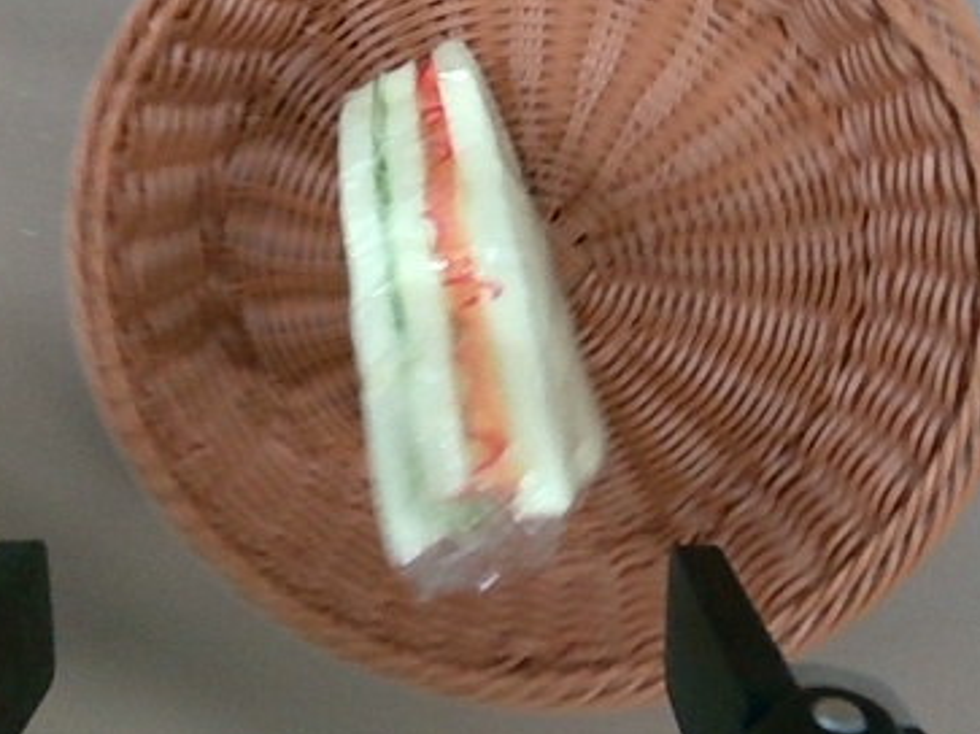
Suppose the photo fades out column by column, beginning on the left. Is the basket located at (789, 241) gone before the middle of the picture?
no
Sweeping your eyes across from the right edge, would the basket located at (789, 241) be seen after or before the midpoint?
before
